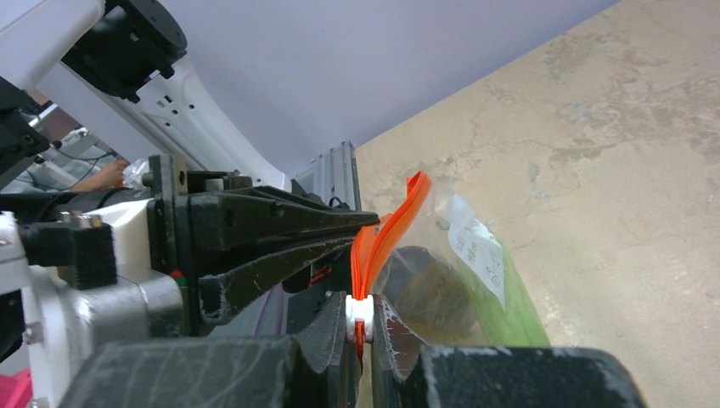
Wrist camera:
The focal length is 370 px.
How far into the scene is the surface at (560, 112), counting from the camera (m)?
~0.531 m
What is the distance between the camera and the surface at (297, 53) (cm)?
~66.5 cm
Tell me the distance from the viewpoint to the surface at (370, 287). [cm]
~14.0 cm
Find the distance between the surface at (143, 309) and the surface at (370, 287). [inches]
~2.9 in
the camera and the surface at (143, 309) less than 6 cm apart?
no
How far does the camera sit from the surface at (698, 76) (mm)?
~448 mm
